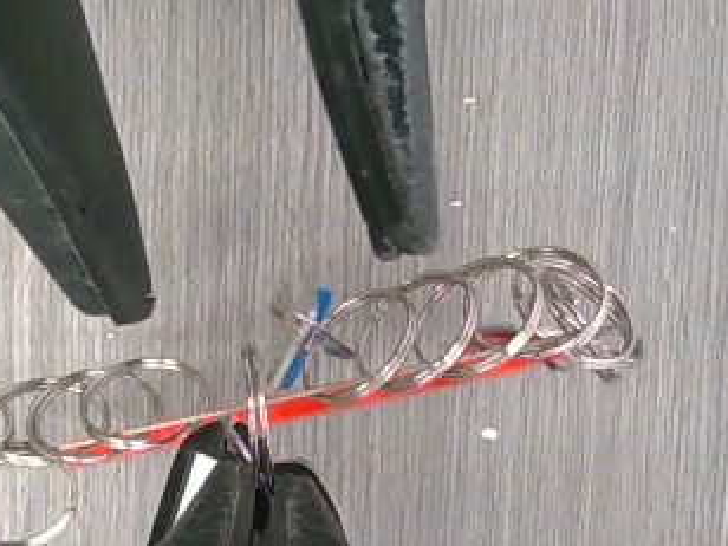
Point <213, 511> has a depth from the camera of 4.5 inches.
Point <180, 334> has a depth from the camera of 12.0 inches.
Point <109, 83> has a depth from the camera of 11.8 inches.
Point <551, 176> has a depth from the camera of 12.9 inches.
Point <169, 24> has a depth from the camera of 11.9 inches.
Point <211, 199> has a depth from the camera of 12.0 inches.
